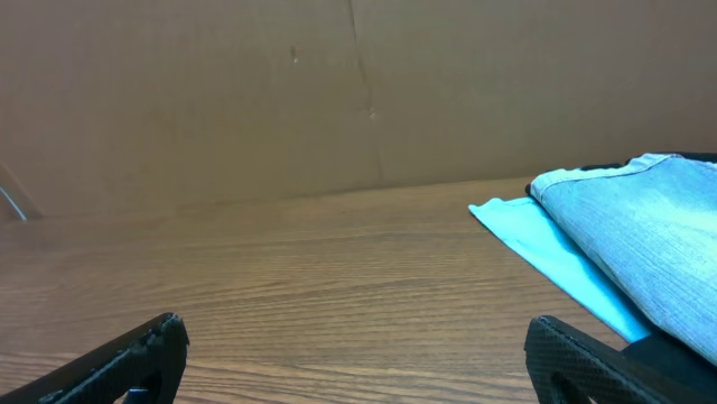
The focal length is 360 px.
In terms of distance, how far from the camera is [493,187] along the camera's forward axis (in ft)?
1.871

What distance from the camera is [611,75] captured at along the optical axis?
51.2cm

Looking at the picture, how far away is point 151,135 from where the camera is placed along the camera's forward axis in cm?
67.3

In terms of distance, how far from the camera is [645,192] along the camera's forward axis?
1.241 feet

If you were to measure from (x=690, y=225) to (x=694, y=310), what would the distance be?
0.099 meters

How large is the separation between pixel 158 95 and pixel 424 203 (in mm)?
492

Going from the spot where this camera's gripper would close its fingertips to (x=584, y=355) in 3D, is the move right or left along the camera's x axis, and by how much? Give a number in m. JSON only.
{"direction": "right", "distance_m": 0.046}

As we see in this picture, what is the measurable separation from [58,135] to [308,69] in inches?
21.15

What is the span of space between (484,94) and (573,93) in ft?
0.413

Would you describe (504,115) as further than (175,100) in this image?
No

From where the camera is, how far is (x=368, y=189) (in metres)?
0.658

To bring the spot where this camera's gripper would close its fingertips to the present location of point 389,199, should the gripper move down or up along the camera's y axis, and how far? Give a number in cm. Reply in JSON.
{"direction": "up", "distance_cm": 3.7}

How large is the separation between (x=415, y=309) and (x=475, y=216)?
19.5cm

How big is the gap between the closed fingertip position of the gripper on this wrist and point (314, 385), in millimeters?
243

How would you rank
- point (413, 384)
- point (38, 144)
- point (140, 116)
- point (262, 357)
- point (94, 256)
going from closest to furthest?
1. point (413, 384)
2. point (262, 357)
3. point (94, 256)
4. point (140, 116)
5. point (38, 144)

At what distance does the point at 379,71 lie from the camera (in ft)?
1.826

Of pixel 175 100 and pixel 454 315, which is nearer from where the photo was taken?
pixel 454 315

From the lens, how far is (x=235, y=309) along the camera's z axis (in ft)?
1.364

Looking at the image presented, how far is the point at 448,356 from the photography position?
1.000 ft

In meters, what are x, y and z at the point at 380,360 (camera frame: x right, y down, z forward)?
(0.022, 0.139, 0.314)

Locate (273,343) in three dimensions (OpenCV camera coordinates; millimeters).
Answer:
(-80, 140, 355)

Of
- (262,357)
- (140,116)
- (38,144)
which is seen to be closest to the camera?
(262,357)

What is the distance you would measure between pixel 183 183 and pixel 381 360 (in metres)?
0.570

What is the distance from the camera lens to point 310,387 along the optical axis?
0.991ft

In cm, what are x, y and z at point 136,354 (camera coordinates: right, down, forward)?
(-4.5, 3.2, 7.4)

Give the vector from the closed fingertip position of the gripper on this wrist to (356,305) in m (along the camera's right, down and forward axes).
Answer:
(0.002, 0.076, 0.289)
